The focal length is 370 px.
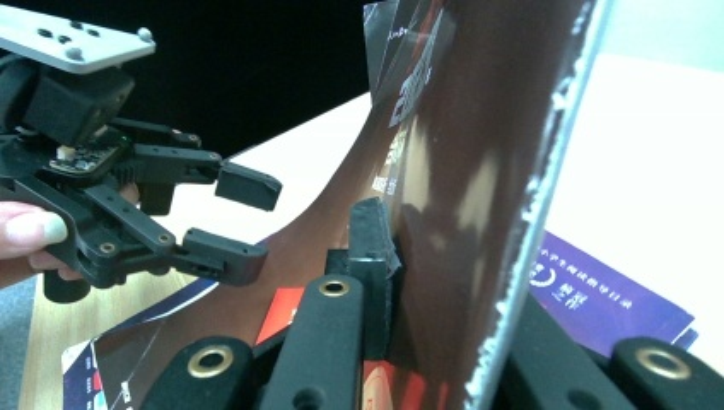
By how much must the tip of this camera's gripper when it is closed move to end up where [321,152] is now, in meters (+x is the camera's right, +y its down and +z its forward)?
(-0.049, -0.060, 0.270)

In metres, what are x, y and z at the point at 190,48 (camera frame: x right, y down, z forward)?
(-0.528, -0.486, 1.145)

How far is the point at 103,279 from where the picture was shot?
15.4 centimetres

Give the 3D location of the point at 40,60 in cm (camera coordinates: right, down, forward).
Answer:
(-12.6, -5.7, 14.4)

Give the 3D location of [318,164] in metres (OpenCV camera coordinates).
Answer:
(-0.041, -0.039, 0.365)

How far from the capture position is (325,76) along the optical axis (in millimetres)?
1454

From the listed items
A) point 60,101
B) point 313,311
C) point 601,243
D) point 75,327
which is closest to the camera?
point 313,311

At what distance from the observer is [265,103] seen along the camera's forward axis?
4.524 ft

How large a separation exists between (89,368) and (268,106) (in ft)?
4.240

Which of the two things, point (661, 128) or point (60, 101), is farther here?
point (661, 128)

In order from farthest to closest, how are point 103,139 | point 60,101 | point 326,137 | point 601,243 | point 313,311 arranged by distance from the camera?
1. point 326,137
2. point 601,243
3. point 103,139
4. point 60,101
5. point 313,311

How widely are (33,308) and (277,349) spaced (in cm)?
34.0

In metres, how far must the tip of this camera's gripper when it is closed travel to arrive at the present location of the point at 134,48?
0.156

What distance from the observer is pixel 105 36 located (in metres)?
0.171

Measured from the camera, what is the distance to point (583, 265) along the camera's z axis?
0.603 ft

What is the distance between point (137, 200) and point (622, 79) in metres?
0.438

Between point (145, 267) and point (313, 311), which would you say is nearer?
point (313, 311)

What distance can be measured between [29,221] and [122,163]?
0.060 metres

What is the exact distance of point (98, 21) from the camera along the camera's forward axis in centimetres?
98.2

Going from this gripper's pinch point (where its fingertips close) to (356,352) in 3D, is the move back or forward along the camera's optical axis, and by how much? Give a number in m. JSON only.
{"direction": "back", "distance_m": 0.056}

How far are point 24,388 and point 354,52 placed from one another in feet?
4.716

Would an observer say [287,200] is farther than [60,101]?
Yes

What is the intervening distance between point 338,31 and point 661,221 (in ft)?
4.439

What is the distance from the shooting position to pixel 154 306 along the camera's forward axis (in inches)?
9.58

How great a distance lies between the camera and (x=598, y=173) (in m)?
0.275

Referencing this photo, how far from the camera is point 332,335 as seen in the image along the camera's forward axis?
0.060 metres

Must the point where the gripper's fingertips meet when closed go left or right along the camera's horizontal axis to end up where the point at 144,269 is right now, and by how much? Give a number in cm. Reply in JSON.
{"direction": "left", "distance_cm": 10.5}
